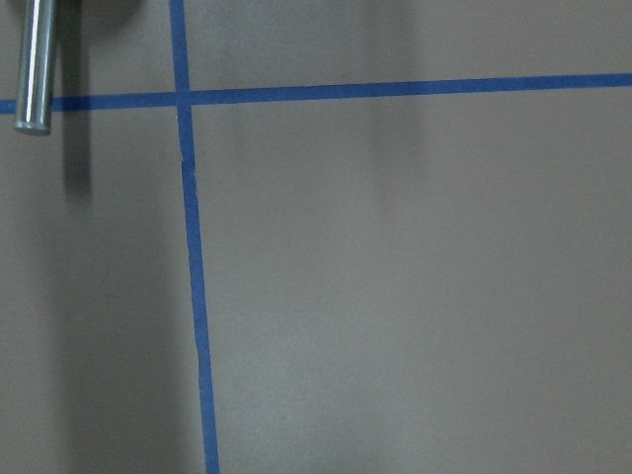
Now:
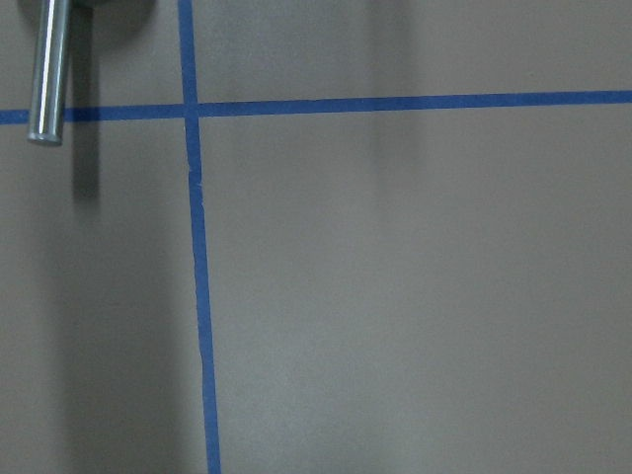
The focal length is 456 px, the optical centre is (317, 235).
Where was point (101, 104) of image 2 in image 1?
[91, 92]
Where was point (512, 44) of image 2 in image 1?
[511, 27]
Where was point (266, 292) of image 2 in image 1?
[262, 283]
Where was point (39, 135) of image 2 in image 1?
[26, 124]
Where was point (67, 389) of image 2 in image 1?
[62, 383]
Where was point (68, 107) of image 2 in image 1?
[57, 96]
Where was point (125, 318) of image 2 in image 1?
[120, 311]
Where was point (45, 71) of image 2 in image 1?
[32, 58]
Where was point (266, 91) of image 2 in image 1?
[259, 77]
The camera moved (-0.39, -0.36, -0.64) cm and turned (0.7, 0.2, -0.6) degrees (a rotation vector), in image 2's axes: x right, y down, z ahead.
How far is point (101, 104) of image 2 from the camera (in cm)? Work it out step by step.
Same point in image 1: (91, 92)
Lens distortion: small
Corrected for the turn = (91, 92) rotated by (-0.7, -0.2, 0.6) degrees = (91, 95)
Parallax in x = 91 - 101 = -10 px
Pixels from centre = 91 - 317 = -226 px
Depth = (focal length · move right - pixels from centre · move ahead) / parallax = (456 · (-0.39) - (-226) · (-0.64)) / (-10) = (-177.84 - 144.64) / (-10) = -322.48 / (-10) = 32.2 cm
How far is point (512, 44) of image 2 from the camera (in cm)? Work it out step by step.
Same point in image 1: (511, 27)
Lens distortion: small
Corrected for the turn = (511, 27) rotated by (-0.7, -0.2, 0.6) degrees = (510, 36)
Parallax in y = 36 - 44 = -8 px, too small to triangulate
Depth ≈ 35.0 cm
